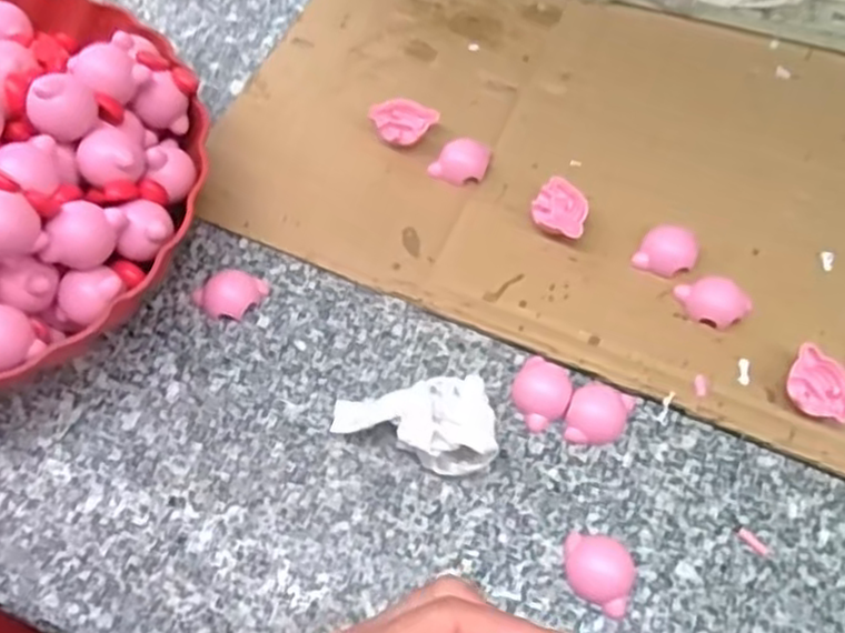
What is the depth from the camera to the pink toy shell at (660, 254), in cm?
40.0
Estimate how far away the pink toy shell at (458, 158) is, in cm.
42.7
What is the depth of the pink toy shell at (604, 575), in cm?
34.0
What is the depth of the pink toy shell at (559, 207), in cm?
41.0
